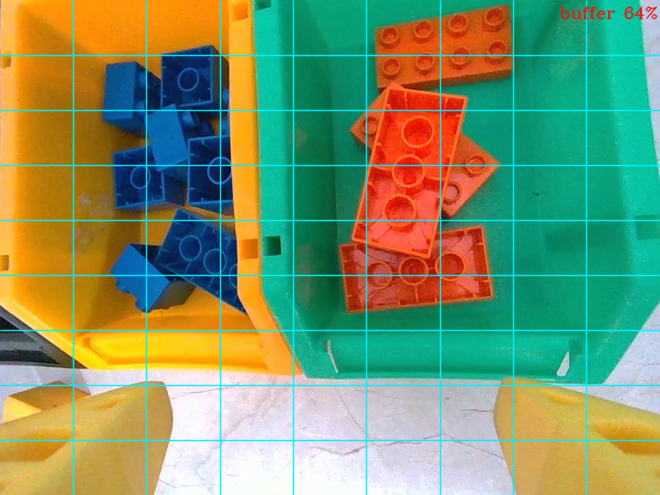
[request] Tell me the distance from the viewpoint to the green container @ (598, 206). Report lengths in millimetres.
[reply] roughly 130 millimeters
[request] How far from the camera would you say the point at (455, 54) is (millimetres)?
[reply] roughly 191 millimeters
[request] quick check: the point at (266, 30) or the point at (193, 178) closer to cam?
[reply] the point at (266, 30)
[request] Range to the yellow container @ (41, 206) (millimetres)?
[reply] roughly 182 millimeters
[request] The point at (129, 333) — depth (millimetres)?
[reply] roughly 194 millimeters
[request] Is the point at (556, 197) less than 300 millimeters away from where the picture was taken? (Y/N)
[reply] Y
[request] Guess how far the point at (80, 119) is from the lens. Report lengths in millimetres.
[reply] roughly 204 millimeters
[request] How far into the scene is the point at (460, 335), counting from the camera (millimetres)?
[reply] roughly 155 millimeters
